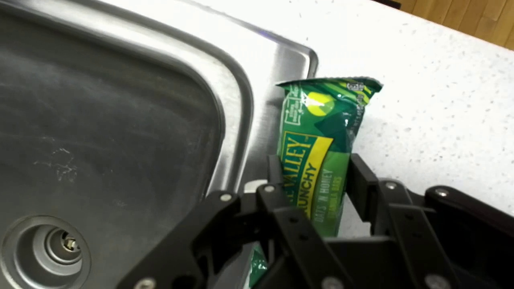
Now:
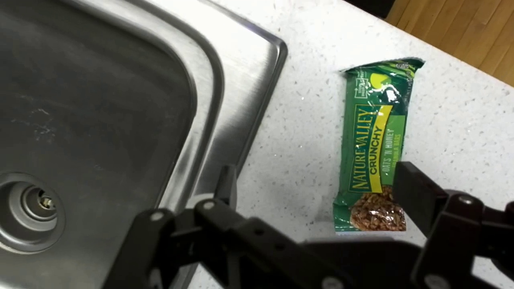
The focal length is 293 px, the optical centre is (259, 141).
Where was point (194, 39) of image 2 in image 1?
[218, 58]
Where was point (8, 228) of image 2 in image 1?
[32, 275]
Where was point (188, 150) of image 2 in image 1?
[219, 175]
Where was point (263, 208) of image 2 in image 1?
hidden
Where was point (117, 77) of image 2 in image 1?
[136, 108]
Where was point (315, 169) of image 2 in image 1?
hidden
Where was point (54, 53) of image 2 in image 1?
[72, 91]
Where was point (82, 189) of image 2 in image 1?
[107, 227]
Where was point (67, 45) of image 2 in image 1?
[85, 81]
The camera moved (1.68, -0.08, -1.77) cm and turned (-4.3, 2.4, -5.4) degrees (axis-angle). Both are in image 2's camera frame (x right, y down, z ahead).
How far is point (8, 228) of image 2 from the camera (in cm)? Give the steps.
Match in image 1: (32, 275)
Lens distortion: small
Without the rotation = (32, 275) rotated by (4.3, -2.4, 5.4) degrees = (8, 231)
Parallax in y = 231 - 228 = 3 px, too small to triangulate
Estimated depth ≈ 40.5 cm
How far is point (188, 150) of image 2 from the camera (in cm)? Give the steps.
Match in image 1: (219, 175)
Lens distortion: small
Without the rotation = (219, 175) rotated by (4.3, -2.4, 5.4) degrees = (205, 149)
Parallax in x = 205 - 188 = 17 px
Pixels from centre = 205 - 259 = -54 px
Depth = (focal length × move right - pixels from centre × move ahead) / parallax = (293 × 1.68 - (-54) × (-1.77)) / 17 = (492.24 - 95.58) / 17 = 396.66 / 17 = 23.3 cm
